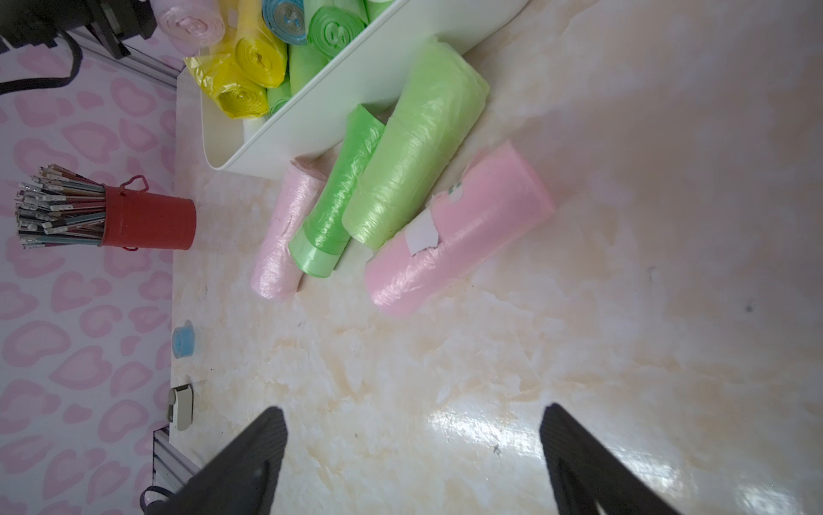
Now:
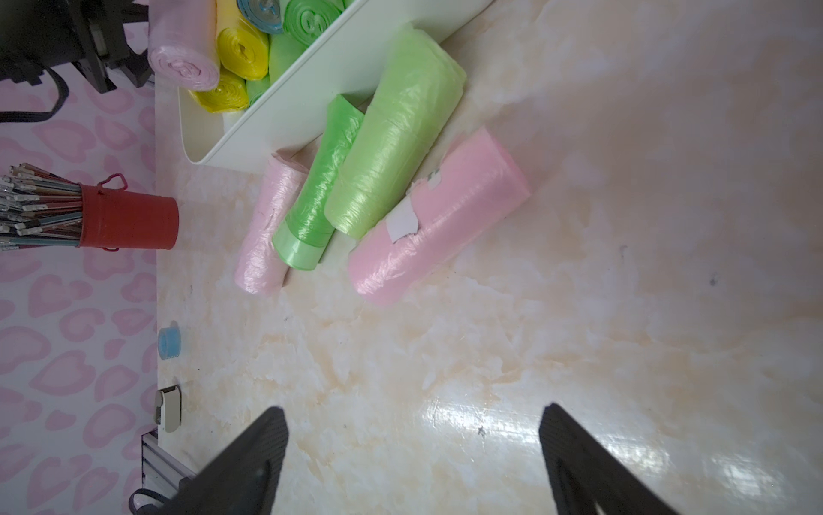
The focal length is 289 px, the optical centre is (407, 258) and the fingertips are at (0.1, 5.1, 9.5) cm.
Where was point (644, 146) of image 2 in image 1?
[675, 165]
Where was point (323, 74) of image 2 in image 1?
[346, 84]
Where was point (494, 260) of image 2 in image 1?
[514, 275]
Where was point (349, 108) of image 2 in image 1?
[369, 118]
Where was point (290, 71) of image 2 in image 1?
[313, 81]
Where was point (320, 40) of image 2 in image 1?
[345, 52]
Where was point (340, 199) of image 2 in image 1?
[359, 209]
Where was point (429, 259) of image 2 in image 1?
[448, 272]
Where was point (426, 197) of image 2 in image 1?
[447, 210]
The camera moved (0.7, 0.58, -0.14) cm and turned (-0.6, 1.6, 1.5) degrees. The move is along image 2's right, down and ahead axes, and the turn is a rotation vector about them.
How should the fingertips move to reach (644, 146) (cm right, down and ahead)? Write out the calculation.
Same point in image 1: (675, 165)
Lens distortion: small
With the camera's turn undone = (675, 165) rotated by (0.6, -1.6, -1.5) degrees = (659, 157)
Parallax in x = 659 - 644 = 15 px
Pixels from centre = 659 - 407 = 252 px
Depth = (focal length * move right - pixels from centre * move ahead) / parallax = (289 * 0.7 - 252 * (-0.14)) / 15 = (202.3 - (-35.28)) / 15 = 237.58 / 15 = 15.8 cm
Right of the camera ≈ 13.0 cm
Down from the camera ≈ -5.7 cm
Offset = (right, down, depth) - fingertips = (13.0, -5.7, 15.8) - (0.1, 5.1, 9.5) = (12.9, -10.8, 6.3) cm
Between the fingers? no
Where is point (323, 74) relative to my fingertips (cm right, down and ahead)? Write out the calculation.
Same point in image 1: (346, 84)
Lens distortion: small
With the camera's turn undone = (346, 84) rotated by (0.6, -1.6, -1.5) degrees = (332, 80)
Parallax in x = 332 - 323 = 9 px, too small to triangulate
Depth by eye ≈ 21.5 cm
Right of the camera ≈ -6.2 cm
Down from the camera ≈ -12.8 cm
Offset = (right, down, depth) - fingertips = (-6.2, -12.8, 21.5) - (0.1, 5.1, 9.5) = (-6.3, -17.9, 12.0) cm
Between the fingers? no
